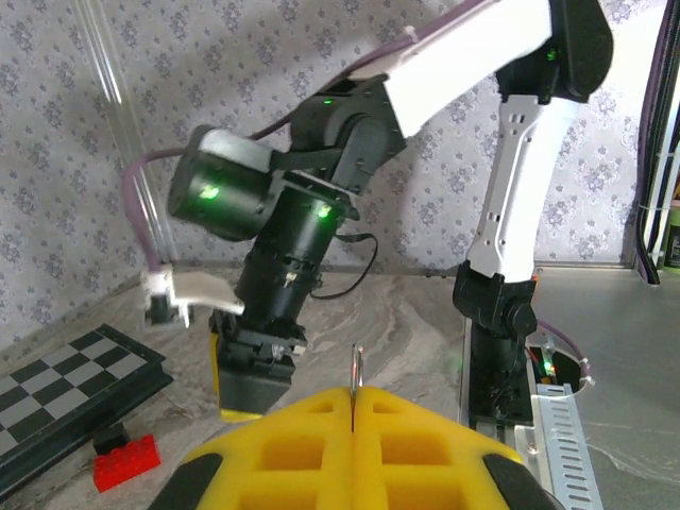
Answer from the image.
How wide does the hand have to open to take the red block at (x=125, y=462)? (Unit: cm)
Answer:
3.5 centimetres
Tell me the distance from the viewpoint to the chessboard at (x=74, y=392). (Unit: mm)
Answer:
532 millimetres
